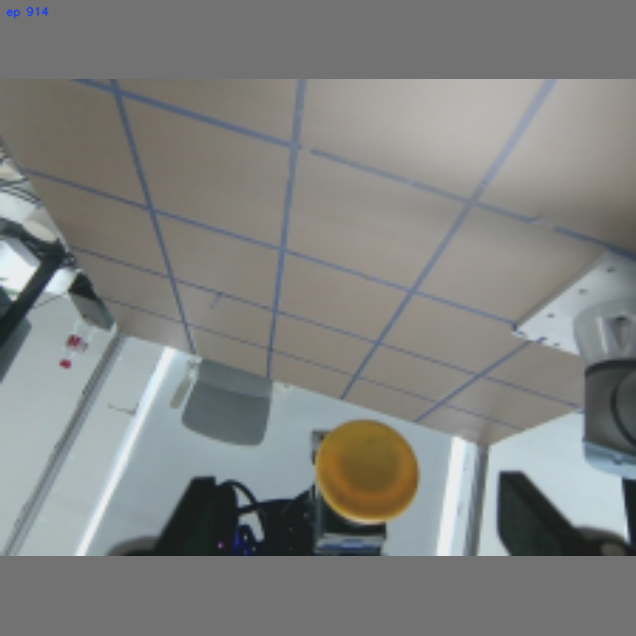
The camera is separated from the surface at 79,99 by 24.5 inches.
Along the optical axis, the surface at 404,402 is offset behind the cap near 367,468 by 44.9 inches.
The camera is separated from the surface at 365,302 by 35.0 inches.
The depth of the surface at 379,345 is 40.9 inches.
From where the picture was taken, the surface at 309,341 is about 44.3 inches away.
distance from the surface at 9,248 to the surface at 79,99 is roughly 30.6 inches
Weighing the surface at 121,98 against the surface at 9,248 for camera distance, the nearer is the surface at 121,98.
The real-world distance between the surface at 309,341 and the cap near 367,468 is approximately 37.2 inches.
